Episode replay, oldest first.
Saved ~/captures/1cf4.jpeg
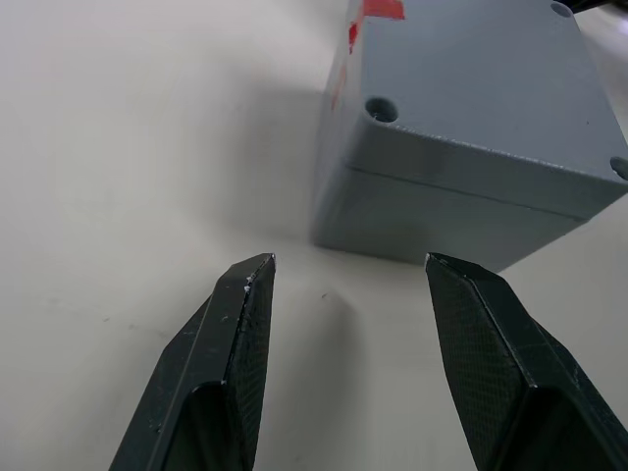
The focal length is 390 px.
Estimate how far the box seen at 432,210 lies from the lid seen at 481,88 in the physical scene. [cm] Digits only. 3.3
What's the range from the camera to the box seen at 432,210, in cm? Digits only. 10.4
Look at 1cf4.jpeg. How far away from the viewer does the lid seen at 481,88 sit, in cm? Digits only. 9.4
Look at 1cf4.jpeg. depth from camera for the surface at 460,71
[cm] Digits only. 9.4
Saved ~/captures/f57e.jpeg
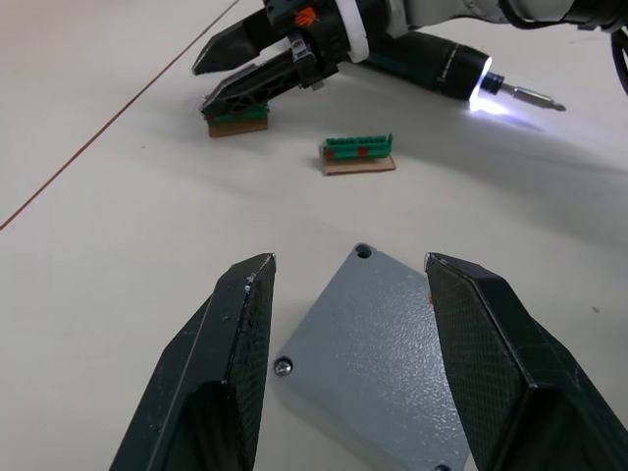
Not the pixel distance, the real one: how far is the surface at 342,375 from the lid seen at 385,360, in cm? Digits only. 1.8
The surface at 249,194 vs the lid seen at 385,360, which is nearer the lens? lid seen at 385,360
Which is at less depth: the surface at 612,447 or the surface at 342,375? surface at 612,447
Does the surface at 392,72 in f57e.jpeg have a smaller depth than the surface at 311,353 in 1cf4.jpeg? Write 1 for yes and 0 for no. 0
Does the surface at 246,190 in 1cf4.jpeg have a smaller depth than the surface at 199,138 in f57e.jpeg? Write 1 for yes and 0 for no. 1
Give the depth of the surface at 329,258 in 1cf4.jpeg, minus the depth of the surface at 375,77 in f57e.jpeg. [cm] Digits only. -21.5
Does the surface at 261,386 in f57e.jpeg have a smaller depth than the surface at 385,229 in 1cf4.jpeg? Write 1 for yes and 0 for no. 1
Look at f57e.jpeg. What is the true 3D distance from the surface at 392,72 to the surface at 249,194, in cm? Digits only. 17.1
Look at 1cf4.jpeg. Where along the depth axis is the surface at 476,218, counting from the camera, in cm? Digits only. 10.5
